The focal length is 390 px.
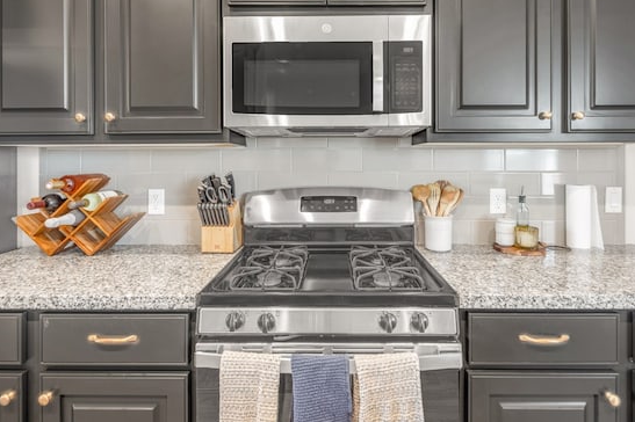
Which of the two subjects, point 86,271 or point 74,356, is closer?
point 74,356

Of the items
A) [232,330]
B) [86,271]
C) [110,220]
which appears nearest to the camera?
[232,330]

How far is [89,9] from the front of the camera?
1520 mm

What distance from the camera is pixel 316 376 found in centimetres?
106

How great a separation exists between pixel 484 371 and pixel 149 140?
1.45 m

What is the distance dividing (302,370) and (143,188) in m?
1.30

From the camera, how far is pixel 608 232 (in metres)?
1.86

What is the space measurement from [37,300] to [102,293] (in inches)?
7.5

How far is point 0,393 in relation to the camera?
120cm

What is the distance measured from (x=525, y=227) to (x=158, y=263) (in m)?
1.55

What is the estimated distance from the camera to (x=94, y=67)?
5.07 feet

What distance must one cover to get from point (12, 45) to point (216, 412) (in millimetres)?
1572

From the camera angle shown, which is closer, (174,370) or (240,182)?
(174,370)

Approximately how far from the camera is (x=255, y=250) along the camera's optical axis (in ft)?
5.66

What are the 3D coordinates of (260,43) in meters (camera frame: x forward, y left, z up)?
(1.47, 0.21, 0.63)

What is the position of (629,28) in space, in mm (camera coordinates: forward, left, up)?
(1455, -1194, 699)

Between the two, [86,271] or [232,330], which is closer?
[232,330]

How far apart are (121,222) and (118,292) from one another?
2.14 feet

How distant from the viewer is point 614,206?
6.04ft

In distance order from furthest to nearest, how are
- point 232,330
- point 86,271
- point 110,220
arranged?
point 110,220 > point 86,271 > point 232,330

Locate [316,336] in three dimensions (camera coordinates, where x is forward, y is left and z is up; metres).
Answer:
(1.16, 0.00, -0.37)

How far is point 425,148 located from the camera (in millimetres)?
1875

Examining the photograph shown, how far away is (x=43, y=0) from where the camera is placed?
1.53 metres
